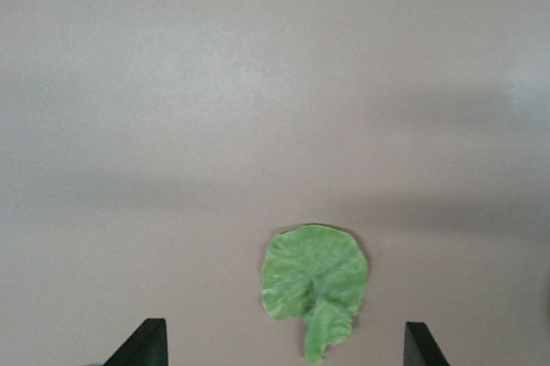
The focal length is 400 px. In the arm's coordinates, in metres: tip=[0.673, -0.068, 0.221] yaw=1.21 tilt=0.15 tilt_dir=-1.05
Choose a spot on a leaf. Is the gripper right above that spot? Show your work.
Leaf: at (314, 267)
Spot straight below the gripper: (323, 207)
Gap right in the image ≈ -0.009 m
Gap up in the image ≈ -0.061 m
Image right, in the arm's axes = (cos(yaw), sin(yaw)) = (cos(1.21), sin(1.21)) = (0.353, 0.936)
Image up, in the arm's axes = (-sin(yaw), cos(yaw)) = (-0.936, 0.353)
Move = gap right * image right + gap up * image up = -0.009 * (0.353, 0.936) + (-0.061) * (-0.936, 0.353) = (0.054, -0.030) m
Target = tip + move = (0.673, -0.068) + (0.054, -0.030) = (0.727, -0.098) m
Distance to move = sqrt(0.054^2 + (-0.030)^2) = 0.062 m
Lined up (within 0.02 m)? 0.062 >= 0.02, so no
